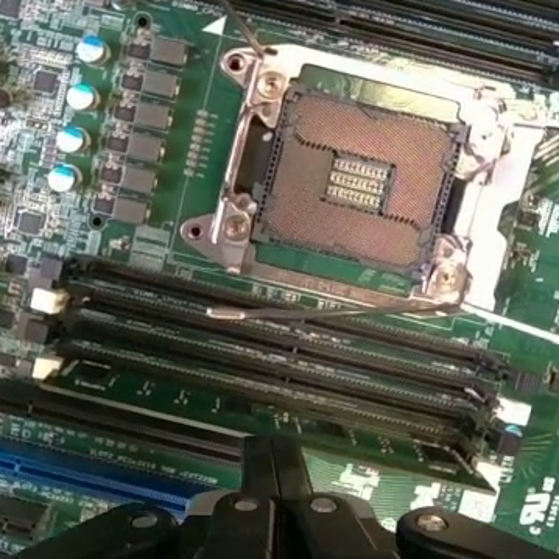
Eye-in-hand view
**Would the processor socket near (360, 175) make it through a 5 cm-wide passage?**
No.

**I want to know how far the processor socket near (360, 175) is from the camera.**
20.0 cm.

